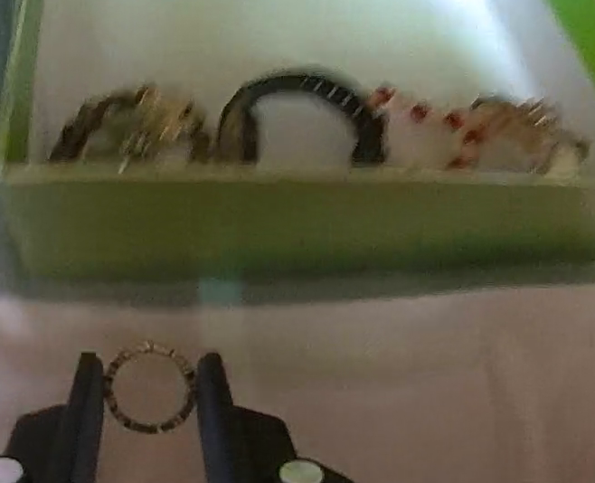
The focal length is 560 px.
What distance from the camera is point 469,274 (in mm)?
227

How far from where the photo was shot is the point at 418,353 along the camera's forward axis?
0.677ft

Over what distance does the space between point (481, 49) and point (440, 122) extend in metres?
0.08

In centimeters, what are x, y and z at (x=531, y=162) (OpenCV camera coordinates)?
(10.1, -3.2, 22.1)

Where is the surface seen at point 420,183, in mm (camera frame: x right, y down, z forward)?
(35, -16, 151)

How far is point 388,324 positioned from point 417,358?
1.7 cm

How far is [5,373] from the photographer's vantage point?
0.516 feet

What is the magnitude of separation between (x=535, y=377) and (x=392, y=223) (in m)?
0.11

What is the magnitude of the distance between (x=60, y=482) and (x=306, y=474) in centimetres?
3.8

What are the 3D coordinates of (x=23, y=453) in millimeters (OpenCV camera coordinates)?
(-43, 36, 79)

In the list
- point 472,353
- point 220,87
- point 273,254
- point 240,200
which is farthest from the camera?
point 220,87

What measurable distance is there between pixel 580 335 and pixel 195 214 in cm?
19.1

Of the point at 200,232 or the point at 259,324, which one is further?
the point at 259,324

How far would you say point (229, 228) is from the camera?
0.16 meters

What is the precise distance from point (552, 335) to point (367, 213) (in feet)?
0.41

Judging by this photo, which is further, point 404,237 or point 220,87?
point 220,87

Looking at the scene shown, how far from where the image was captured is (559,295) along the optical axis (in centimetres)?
23.9

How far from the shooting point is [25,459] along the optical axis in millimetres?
78

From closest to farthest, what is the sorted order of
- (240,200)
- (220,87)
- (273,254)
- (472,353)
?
1. (240,200)
2. (273,254)
3. (472,353)
4. (220,87)

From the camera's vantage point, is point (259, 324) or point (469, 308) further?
point (469, 308)

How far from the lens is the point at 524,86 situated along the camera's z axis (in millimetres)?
299

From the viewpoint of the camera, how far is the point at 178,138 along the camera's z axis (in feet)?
0.67

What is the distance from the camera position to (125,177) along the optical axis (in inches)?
4.90
